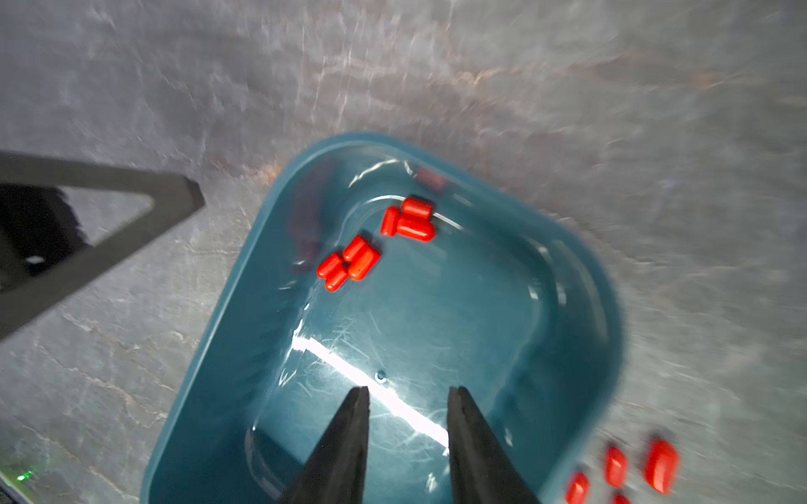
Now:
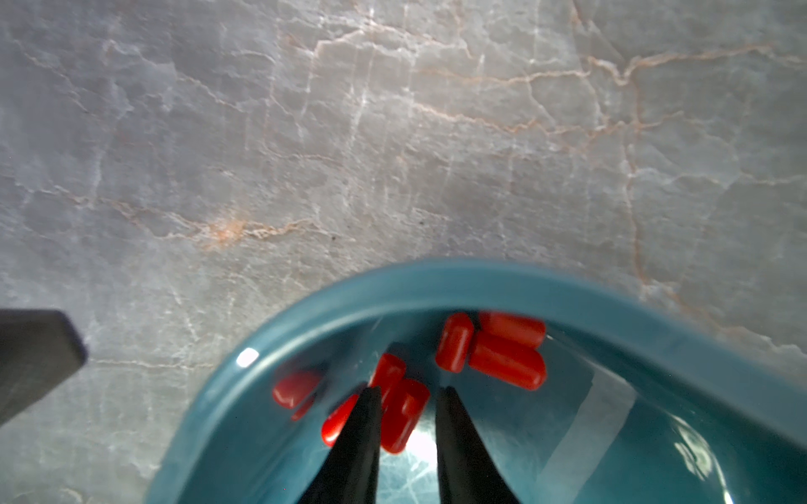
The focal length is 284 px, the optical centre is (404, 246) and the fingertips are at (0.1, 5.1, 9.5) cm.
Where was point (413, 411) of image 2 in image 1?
[371, 263]
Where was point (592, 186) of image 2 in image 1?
[461, 138]
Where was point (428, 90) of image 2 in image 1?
[378, 93]
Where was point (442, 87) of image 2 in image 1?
[385, 91]
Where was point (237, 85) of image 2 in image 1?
[280, 95]
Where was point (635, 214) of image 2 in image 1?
[484, 152]
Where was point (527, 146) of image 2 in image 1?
[429, 119]
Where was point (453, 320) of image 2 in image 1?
[387, 210]
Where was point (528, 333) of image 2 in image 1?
[425, 210]
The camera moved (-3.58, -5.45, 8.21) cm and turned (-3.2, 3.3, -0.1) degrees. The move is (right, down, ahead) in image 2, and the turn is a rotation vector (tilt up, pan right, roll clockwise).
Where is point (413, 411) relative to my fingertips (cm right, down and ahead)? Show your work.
Same point in image 1: (371, 263)
Lens distortion: small
Corrected for the turn = (371, 263) rotated by (3.2, -3.3, 0.1) degrees = (354, 247)
Shift in y = 247 - 411 = -164 px
Pixels from centre = 247 - 246 = 1 px
Depth = (focal length · move down - pixels from centre · move ahead) / shift = (284 · (-5.45) - 1 · 8.21) / (-164) = (-1547.8 - 8.21) / (-164) = -1556.01 / (-164) = 9.5 cm
Right of the camera ≈ 0.3 cm
Down from the camera ≈ 5.2 cm
Offset = (right, down, depth) - fingertips = (0.3, 5.2, 9.5) - (0.1, 5.1, 9.5) = (0.2, 0.1, 0.0) cm
Is that point where the fingertips would close? yes
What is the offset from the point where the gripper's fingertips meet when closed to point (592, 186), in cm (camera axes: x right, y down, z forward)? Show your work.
Same point in image 1: (461, 138)
Lens distortion: small
Corrected for the turn = (461, 138) rotated by (3.2, -3.3, 0.1) degrees = (445, 121)
Shift in x = 445 - 592 = -147 px
Pixels from centre = 445 - 404 = 41 px
Depth = (focal length · move right - pixels from centre · move ahead) / shift = (284 · (-3.58) - 41 · 8.21) / (-147) = (-1016.72 - 336.61) / (-147) = -1353.33 / (-147) = 9.2 cm
Right of the camera ≈ 6.1 cm
Down from the camera ≈ -1.8 cm
Offset = (right, down, depth) - fingertips = (6.1, -1.8, 9.2) - (0.1, 5.1, 9.5) = (6.0, -6.9, -0.3) cm
Is that point where the fingertips would close? no
